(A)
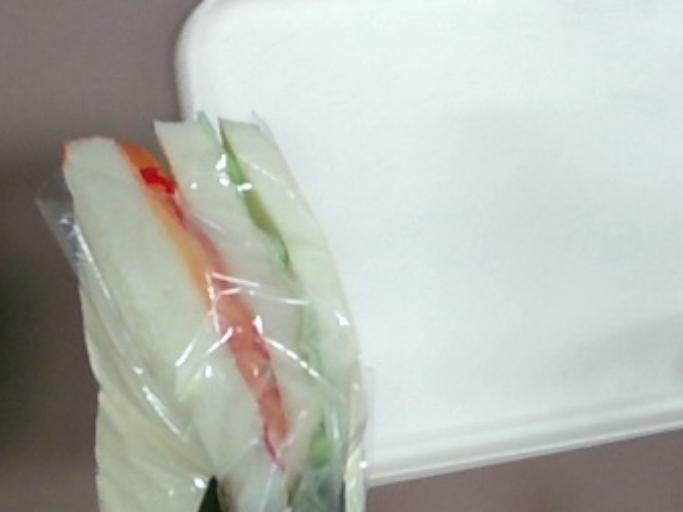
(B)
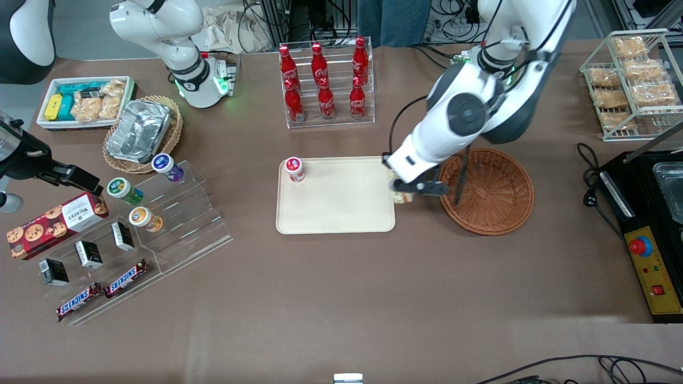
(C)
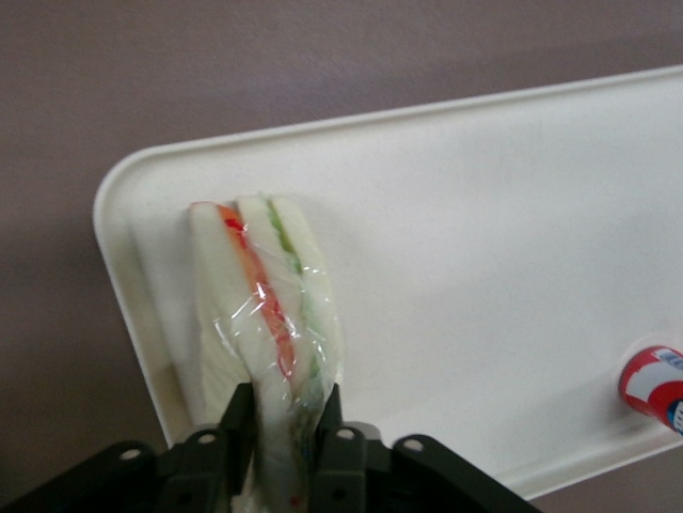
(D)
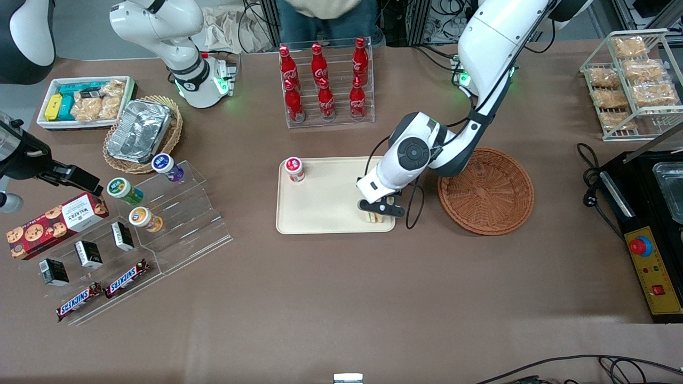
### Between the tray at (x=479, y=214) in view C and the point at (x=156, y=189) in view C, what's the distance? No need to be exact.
Approximately 17 cm.

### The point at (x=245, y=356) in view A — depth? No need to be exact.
It's 14 cm away.

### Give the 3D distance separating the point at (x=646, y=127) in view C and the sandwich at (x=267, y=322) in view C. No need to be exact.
They're about 26 cm apart.

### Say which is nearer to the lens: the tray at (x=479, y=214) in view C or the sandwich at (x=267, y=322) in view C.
The sandwich, by the look of it.

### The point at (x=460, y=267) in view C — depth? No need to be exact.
It's about 24 cm away.

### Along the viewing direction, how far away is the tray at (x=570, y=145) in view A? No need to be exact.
About 41 cm.

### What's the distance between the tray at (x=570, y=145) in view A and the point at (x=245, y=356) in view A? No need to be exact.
About 31 cm apart.

